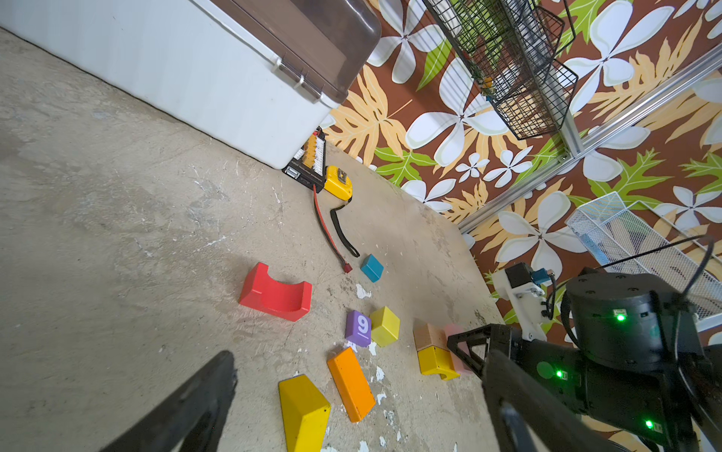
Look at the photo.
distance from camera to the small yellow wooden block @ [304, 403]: 20.7 cm
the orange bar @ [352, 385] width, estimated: 3.1 cm
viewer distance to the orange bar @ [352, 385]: 25.6 cm
